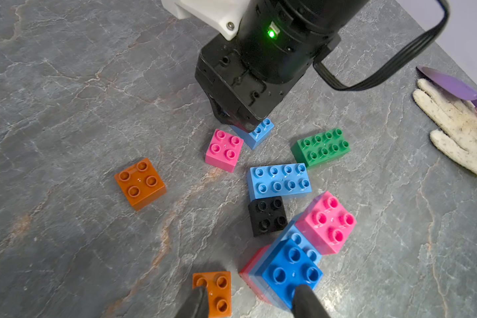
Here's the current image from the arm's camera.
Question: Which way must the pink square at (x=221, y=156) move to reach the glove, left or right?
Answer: Right.

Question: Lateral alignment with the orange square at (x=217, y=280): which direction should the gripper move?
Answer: Left.

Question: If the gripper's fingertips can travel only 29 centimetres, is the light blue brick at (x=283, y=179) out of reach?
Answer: No.

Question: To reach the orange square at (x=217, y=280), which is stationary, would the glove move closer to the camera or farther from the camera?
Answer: Closer.

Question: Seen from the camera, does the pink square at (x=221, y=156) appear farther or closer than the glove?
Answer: Closer.

